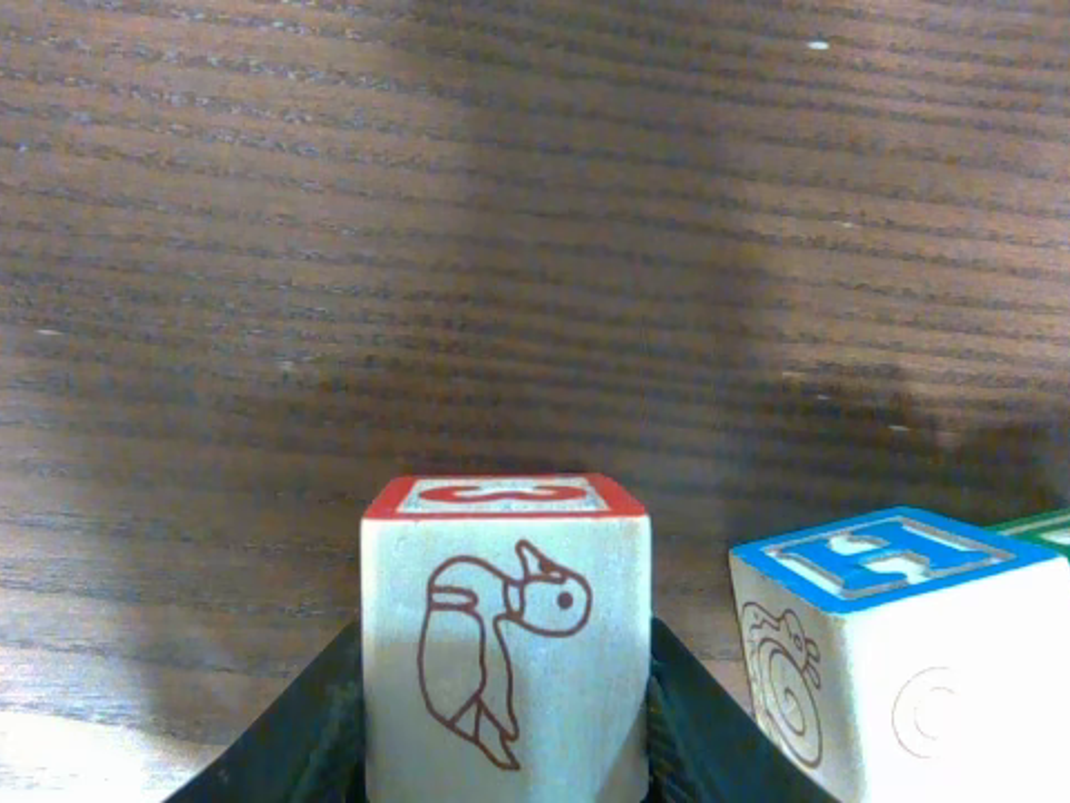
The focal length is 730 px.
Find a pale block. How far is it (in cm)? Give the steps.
Pixel: (504, 556)
Edge pixels: (364, 639), (649, 639)
Apparent span = 649 - 364 = 285 px
Real span ~ 3.0 cm
Depth = focal length * real span / apparent span = 730 * 3.0 / 285 = 7.7 cm
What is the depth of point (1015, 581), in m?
0.082
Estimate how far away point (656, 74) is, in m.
0.103
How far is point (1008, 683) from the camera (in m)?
0.083
